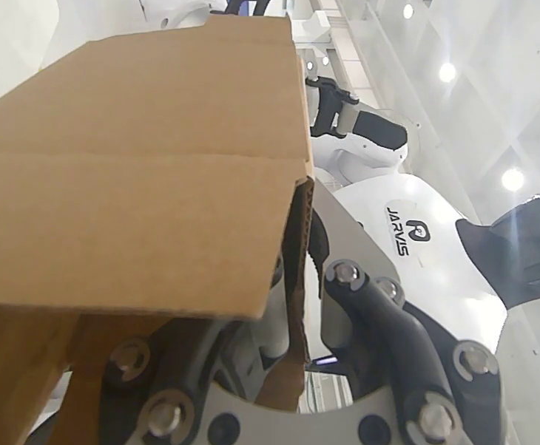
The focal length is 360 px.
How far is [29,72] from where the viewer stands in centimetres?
51.5

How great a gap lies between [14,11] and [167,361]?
23.89 inches

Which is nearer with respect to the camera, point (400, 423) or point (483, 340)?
point (400, 423)

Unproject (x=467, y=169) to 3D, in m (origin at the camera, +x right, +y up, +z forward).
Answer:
(2.862, 0.748, 4.822)

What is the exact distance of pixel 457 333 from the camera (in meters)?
0.421

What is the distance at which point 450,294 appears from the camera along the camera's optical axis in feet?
1.408

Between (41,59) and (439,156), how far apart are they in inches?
216.65

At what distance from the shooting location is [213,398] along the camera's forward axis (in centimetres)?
6.8

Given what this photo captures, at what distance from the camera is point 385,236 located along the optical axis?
0.446m

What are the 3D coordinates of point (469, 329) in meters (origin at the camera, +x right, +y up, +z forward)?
(0.247, -0.134, 0.429)

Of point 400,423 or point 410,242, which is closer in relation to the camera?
point 400,423

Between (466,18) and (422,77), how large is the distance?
1.086 meters

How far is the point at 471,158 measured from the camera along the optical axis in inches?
187.79

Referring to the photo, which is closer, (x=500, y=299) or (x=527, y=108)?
(x=500, y=299)

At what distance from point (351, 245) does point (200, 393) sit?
53mm

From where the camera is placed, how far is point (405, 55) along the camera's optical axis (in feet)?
18.533

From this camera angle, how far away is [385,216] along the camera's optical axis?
18.12 inches

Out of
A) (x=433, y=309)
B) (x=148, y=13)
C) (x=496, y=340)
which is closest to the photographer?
(x=148, y=13)

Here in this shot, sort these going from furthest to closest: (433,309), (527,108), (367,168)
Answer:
(527,108)
(367,168)
(433,309)

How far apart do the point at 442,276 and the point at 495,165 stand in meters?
4.855

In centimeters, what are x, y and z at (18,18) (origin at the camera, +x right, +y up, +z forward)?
(-35.6, 28.5, 47.9)

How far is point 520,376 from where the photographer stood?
4072mm
